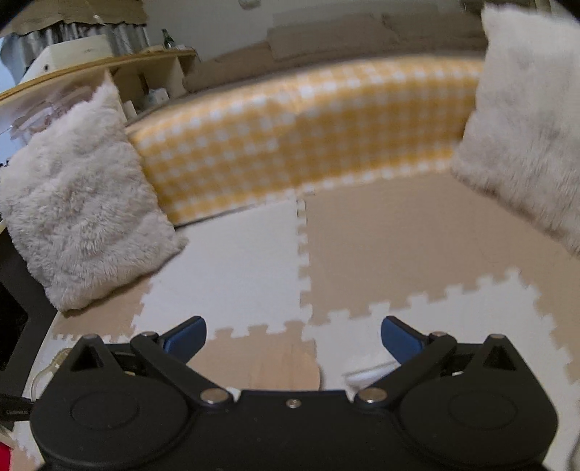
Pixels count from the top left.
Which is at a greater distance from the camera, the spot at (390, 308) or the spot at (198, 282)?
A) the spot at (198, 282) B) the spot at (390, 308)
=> A
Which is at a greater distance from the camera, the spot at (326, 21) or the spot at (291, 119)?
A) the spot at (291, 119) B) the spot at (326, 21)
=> B
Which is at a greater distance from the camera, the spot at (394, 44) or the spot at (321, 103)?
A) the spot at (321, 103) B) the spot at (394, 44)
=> B
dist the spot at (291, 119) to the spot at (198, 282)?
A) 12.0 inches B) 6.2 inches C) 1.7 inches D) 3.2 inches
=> A
